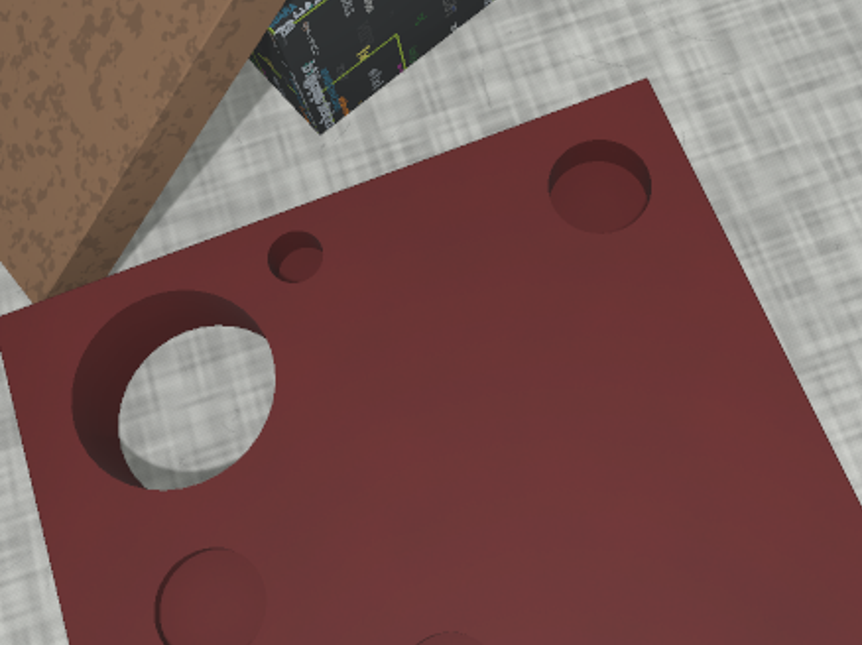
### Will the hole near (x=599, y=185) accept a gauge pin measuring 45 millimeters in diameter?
no

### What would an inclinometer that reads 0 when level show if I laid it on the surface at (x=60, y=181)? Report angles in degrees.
33

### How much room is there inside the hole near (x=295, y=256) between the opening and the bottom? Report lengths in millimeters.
11

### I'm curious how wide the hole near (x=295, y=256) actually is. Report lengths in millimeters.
14

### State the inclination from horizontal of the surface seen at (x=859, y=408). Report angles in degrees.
0

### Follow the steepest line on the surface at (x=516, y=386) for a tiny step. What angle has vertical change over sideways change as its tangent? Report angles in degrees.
0

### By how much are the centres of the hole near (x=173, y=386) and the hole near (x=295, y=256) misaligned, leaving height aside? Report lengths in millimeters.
43

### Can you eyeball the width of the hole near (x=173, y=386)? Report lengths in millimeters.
50

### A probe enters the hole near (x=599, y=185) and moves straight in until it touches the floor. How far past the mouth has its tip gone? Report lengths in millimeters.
12

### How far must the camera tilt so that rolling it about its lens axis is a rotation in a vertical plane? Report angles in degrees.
71

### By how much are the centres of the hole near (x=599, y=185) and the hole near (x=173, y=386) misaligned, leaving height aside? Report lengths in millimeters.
116

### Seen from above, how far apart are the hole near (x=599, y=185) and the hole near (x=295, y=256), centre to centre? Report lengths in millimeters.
79

